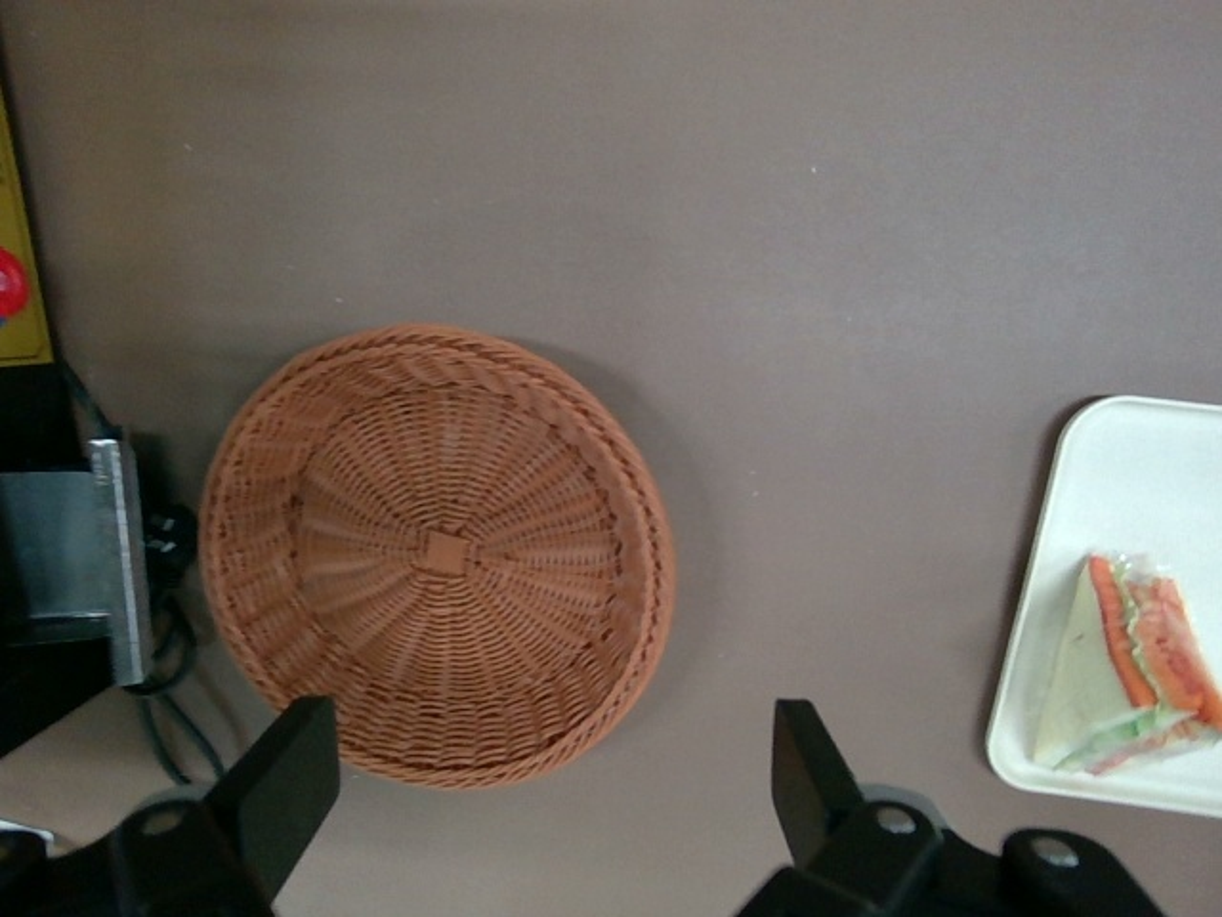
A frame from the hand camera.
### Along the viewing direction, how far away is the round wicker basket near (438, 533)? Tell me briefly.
Roughly 473 mm.

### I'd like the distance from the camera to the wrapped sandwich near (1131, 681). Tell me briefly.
391 mm or so.

